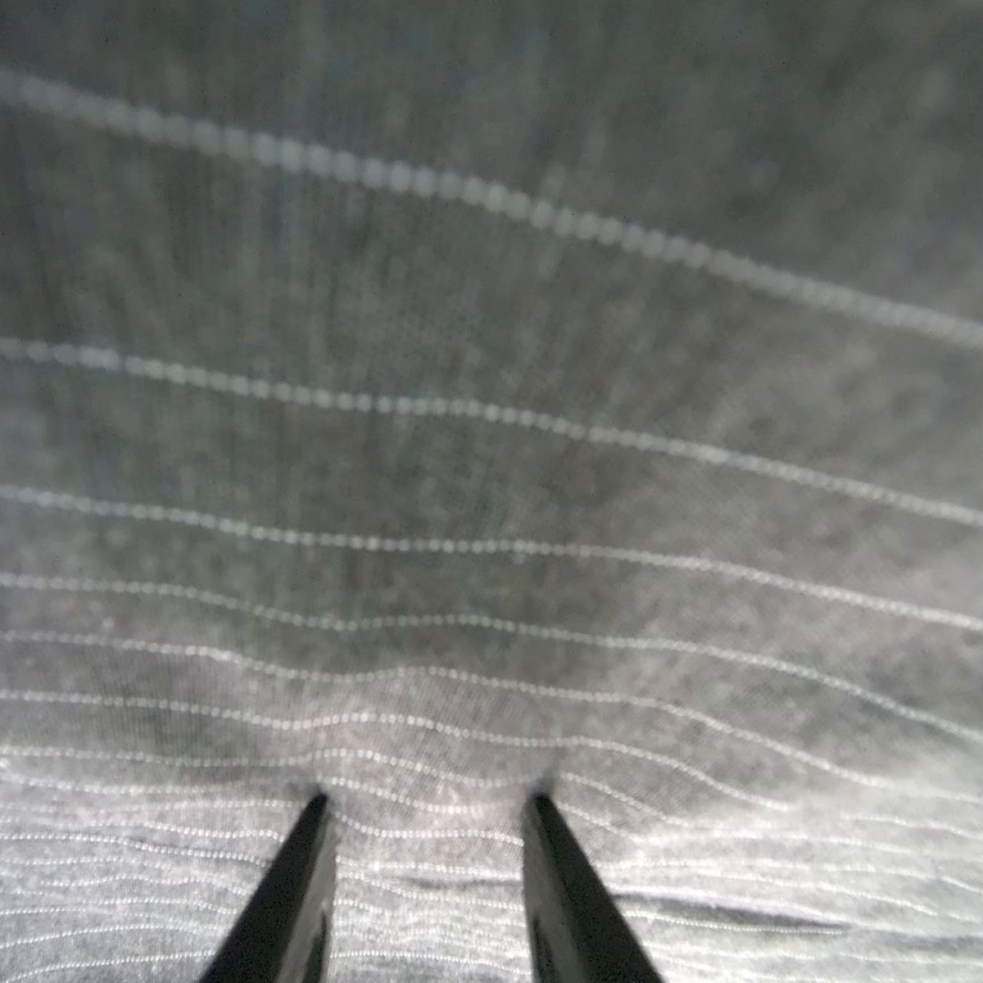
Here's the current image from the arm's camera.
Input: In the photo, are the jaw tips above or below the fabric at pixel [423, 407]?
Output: Below.
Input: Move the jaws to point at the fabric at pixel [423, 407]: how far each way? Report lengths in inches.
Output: Right 0.0 inches, up 2.8 inches.
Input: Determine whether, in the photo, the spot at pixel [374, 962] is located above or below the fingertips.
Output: Below.
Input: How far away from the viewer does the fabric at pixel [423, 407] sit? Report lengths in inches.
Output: 2.0 inches.
